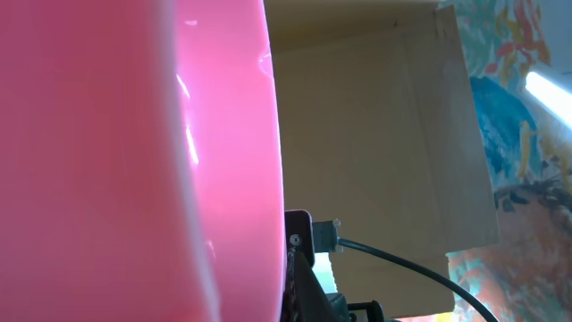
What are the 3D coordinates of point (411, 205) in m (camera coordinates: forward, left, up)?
(0.716, -0.310, -0.107)

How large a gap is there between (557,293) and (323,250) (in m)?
2.796

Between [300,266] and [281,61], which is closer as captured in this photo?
[300,266]

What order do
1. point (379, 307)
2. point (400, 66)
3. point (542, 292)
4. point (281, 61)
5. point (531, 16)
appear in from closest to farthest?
point (379, 307)
point (400, 66)
point (281, 61)
point (531, 16)
point (542, 292)

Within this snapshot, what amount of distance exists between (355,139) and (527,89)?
4.877 ft

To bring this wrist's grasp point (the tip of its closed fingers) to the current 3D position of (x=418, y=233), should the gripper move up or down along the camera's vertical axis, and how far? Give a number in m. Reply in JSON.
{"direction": "down", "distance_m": 0.144}

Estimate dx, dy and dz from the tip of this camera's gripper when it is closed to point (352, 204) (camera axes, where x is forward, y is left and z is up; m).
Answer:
(0.641, -0.168, -0.073)

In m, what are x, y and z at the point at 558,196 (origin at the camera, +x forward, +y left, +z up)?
(1.919, -1.817, -0.229)

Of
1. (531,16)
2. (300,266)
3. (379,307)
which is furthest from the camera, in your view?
(531,16)

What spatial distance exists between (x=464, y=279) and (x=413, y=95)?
2.271m

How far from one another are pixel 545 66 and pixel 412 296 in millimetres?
1839

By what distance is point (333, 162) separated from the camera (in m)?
0.734

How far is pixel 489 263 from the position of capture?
221.2 centimetres

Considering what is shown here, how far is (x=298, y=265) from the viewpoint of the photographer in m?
0.083

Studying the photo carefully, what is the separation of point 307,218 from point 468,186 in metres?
0.641

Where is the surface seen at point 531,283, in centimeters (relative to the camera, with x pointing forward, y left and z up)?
(211.5, -180.5, -89.8)

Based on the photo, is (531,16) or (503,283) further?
(503,283)

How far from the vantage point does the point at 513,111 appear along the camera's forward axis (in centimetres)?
188.1

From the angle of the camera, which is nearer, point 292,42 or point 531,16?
point 292,42

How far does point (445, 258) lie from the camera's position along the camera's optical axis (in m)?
0.720

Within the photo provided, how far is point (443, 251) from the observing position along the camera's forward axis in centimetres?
72.5

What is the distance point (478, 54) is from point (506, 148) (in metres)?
0.657

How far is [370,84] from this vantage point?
0.707m

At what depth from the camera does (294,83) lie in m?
0.737

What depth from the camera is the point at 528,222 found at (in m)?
2.023

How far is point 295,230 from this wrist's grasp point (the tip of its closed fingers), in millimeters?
106
